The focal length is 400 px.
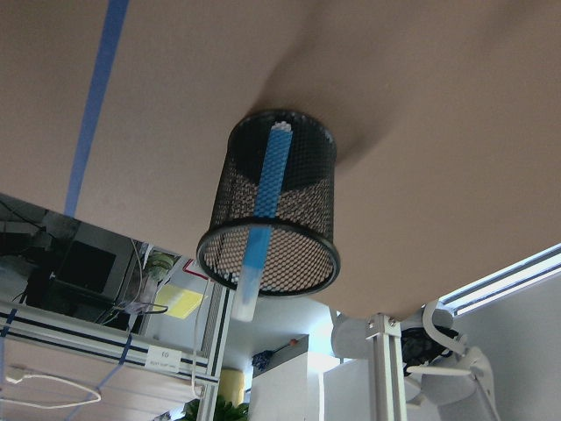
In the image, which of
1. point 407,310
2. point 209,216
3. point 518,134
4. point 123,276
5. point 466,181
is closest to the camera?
point 518,134

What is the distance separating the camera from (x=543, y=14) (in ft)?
0.708

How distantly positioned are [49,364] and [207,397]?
39.0 centimetres

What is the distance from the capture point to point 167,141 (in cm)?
31.6

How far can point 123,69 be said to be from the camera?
0.879 feet

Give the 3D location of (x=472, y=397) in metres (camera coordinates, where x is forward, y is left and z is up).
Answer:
(1.513, -0.718, -0.708)

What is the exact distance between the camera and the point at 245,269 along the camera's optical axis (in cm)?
28.0

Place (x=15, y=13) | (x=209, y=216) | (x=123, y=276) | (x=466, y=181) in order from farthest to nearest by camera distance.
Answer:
(x=123, y=276) > (x=209, y=216) > (x=466, y=181) > (x=15, y=13)

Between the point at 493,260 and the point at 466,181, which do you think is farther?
the point at 493,260

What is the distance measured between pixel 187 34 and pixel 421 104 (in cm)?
15.7

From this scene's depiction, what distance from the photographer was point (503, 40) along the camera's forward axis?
0.753ft

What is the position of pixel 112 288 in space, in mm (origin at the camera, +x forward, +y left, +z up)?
(1421, 590, -281)

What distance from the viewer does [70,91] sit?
0.936 ft

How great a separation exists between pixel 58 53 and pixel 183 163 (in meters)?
0.116

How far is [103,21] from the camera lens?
0.241 metres

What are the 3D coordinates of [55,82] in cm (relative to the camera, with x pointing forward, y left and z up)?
(28.0, 15.6, 8.8)

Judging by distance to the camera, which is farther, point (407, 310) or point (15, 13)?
point (407, 310)

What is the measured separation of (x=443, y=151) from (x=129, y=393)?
45.36 inches

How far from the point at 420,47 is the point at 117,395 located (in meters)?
1.259

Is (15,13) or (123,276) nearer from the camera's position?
(15,13)

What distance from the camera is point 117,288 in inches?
56.36

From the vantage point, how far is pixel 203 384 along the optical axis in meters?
1.012

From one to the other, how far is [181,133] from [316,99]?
10.7 cm
